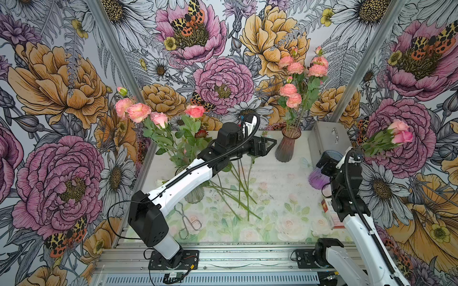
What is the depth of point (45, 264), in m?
0.546
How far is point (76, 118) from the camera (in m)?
0.649
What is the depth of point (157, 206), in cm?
43.4
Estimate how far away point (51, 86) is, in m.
0.562
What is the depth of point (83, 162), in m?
0.680
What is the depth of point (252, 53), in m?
0.888
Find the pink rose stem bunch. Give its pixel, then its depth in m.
(154, 124), 0.665 m
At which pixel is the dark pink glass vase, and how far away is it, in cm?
(283, 152), 102.6 cm
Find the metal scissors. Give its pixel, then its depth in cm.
(183, 234), 82.5 cm
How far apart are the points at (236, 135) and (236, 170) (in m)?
0.495
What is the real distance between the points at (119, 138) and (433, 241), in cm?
132.9
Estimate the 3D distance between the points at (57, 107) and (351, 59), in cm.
123.8
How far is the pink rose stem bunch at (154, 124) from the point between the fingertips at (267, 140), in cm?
43.1
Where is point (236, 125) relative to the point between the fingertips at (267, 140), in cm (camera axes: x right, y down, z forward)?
-12.5, -4.5, -13.2
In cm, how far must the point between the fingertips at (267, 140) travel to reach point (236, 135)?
19.3
